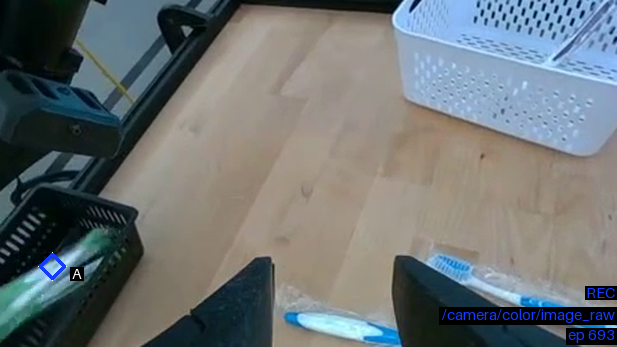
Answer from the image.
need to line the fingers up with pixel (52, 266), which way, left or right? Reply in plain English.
I'm going with left.
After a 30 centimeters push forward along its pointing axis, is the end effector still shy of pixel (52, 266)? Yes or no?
No.
